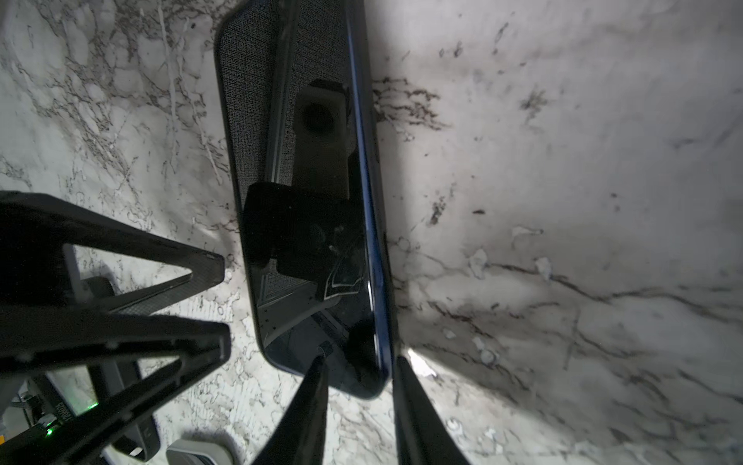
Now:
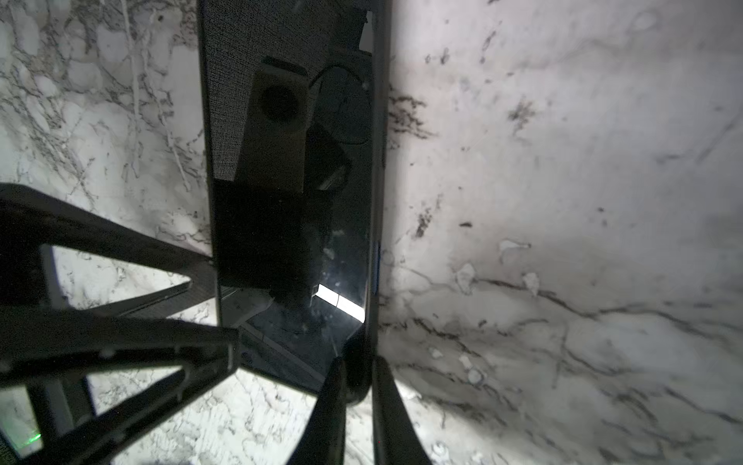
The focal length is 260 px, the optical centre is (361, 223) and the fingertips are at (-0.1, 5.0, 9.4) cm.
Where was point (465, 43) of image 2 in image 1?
[478, 36]
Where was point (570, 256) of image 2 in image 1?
[582, 241]
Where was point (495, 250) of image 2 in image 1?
[507, 236]
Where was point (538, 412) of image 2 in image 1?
[550, 392]
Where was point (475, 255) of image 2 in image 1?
[488, 241]
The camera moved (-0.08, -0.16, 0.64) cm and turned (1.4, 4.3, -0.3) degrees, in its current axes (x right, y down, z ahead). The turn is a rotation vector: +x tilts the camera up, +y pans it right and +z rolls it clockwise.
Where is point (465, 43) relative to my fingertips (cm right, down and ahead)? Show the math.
In image 1: (478, 36)
Lens distortion: small
Corrected for the turn = (478, 36) rotated by (-1.4, -4.3, 0.3) degrees = (454, 51)
Parallax in x = 454 - 465 = -11 px
Pixels from centre = 454 - 361 = 93 px
Depth = (focal length · move right - pixels from centre · move ahead) / parallax = (260 · (-0.08) - 93 · 0.64) / (-11) = (-20.8 - 59.52) / (-11) = -80.32 / (-11) = 7.3 cm
Right of the camera ≈ 2.9 cm
Down from the camera ≈ -4.7 cm
Offset = (right, down, depth) - fingertips = (2.9, -4.7, 7.3) - (-0.1, 5.0, 9.4) = (3.0, -9.7, -2.1) cm
Would closing now pinch that exact spot? no
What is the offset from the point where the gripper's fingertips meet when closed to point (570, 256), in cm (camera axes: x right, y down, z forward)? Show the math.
In image 1: (582, 241)
Lens distortion: small
Corrected for the turn = (582, 241) rotated by (-1.4, -4.3, 0.3) degrees = (551, 247)
Parallax in x = 551 - 570 = -19 px
Pixels from centre = 551 - 361 = 190 px
Depth = (focal length · move right - pixels from centre · move ahead) / parallax = (260 · (-0.08) - 190 · 0.64) / (-19) = (-20.8 - 121.6) / (-19) = -142.4 / (-19) = 7.5 cm
Right of the camera = (x - centre x) · depth / focal length = (570 - 361) · 7.5 / 260 = 6.0 cm
Down from the camera = (y - centre y) · depth / focal length = (256 - 223) · 7.5 / 260 = 1.0 cm
Offset = (right, down, depth) - fingertips = (6.0, 1.0, 7.5) - (-0.1, 5.0, 9.4) = (6.1, -4.0, -1.9) cm
Would closing now pinch that exact spot? no
